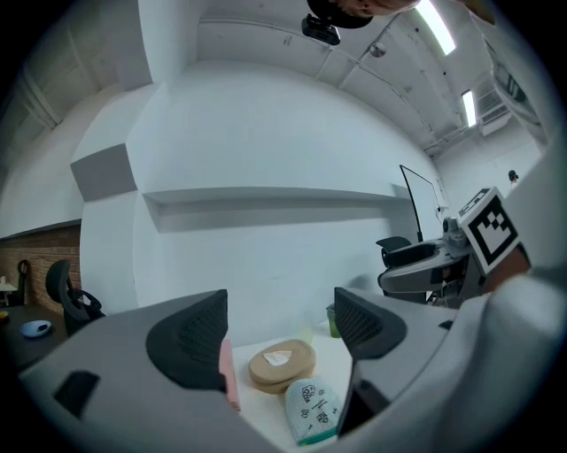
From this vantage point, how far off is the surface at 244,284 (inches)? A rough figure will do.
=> around 24 in
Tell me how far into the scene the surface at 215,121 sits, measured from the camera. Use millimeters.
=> around 571 mm
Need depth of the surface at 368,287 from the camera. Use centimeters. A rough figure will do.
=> around 85 cm
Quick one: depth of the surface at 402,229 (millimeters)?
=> around 1147 mm
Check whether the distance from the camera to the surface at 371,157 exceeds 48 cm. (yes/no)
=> yes
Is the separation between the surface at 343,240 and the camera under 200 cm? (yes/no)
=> yes
